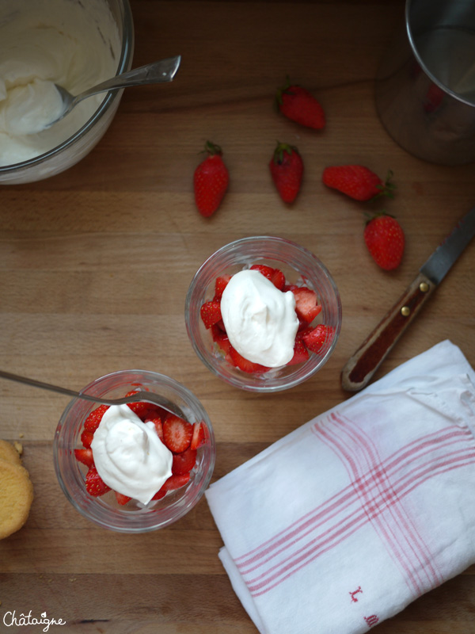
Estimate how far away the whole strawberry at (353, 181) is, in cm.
43.6
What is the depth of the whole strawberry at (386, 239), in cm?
43.3
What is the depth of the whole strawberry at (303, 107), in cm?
43.9
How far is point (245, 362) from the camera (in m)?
0.407
